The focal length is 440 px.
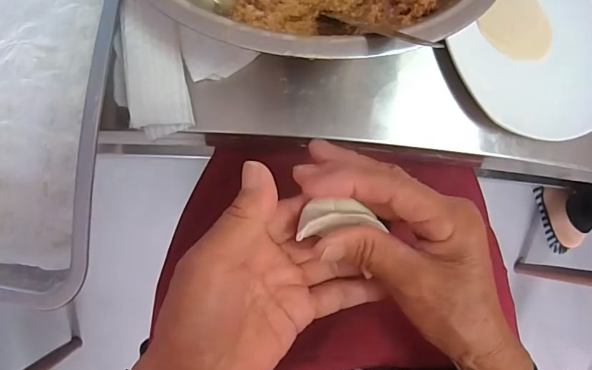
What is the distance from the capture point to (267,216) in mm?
219

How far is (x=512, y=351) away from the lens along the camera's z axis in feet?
0.739

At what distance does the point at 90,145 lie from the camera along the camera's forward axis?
10.02 inches

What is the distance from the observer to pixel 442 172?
42.4 cm

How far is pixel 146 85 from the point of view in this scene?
11.07 inches

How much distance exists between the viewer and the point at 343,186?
22.0cm

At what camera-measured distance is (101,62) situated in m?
0.259

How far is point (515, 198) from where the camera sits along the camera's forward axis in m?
0.971
